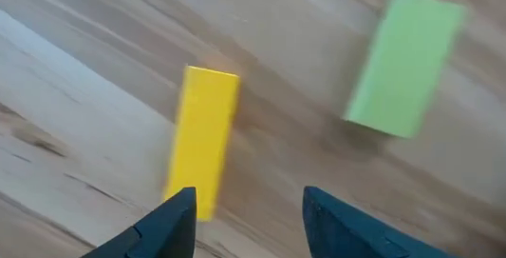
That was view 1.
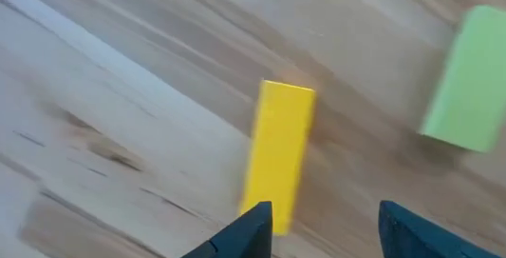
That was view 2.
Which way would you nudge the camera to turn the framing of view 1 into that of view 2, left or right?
Left.
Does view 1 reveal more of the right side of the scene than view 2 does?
Yes.
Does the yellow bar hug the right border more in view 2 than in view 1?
Yes.
